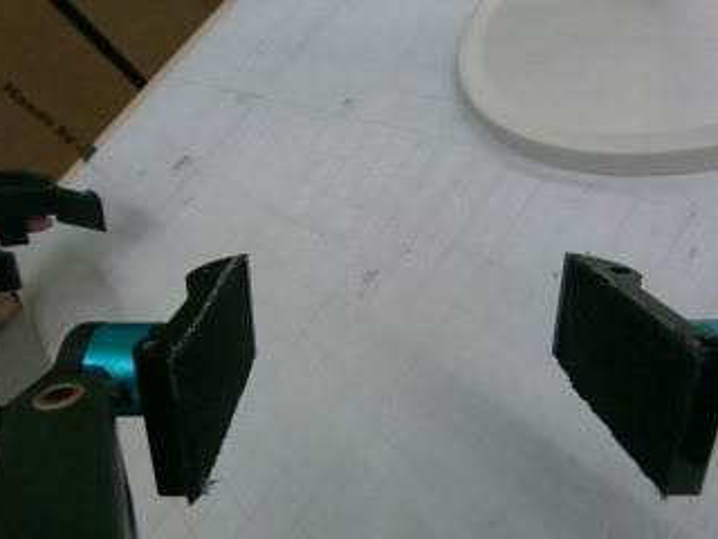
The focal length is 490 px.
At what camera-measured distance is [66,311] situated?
36.2cm

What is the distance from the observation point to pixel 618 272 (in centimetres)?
8.8

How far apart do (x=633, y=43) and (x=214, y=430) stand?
23.2cm

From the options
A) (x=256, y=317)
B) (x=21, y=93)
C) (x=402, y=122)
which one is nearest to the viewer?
(x=256, y=317)

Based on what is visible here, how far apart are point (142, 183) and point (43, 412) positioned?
39.2 centimetres

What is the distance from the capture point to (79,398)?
0.064m

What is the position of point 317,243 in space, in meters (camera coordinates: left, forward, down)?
(0.022, 0.263, -0.014)

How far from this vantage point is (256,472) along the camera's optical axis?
204mm

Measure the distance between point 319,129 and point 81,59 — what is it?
1796mm

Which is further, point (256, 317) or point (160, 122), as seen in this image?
point (160, 122)

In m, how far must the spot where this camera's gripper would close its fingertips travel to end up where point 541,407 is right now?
0.083

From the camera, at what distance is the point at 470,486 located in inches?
6.31

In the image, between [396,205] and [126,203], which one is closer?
[396,205]

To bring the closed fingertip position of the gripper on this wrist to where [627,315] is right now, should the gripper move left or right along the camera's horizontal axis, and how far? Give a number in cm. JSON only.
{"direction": "right", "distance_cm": 3.7}

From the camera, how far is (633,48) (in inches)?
8.33

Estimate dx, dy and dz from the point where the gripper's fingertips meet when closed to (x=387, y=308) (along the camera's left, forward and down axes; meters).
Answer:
(-0.005, 0.104, 0.009)

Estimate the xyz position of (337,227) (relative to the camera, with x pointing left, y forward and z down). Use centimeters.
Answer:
(1.1, 26.2, -2.2)

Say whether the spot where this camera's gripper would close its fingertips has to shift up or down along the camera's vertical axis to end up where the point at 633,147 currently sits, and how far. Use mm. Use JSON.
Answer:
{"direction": "up", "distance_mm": 55}

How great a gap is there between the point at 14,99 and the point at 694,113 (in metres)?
2.021

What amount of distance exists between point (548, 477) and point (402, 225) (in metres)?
0.128

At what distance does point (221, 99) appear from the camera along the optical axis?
1.396 feet

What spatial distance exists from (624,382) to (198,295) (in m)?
0.074

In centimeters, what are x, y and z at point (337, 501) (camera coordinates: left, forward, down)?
(0.8, 18.0, 8.6)

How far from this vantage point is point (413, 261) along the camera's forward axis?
0.731 ft

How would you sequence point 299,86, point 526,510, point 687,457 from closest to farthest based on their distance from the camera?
point 687,457 → point 526,510 → point 299,86

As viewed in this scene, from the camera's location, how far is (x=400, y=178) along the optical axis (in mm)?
258

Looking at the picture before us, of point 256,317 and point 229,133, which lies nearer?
point 256,317
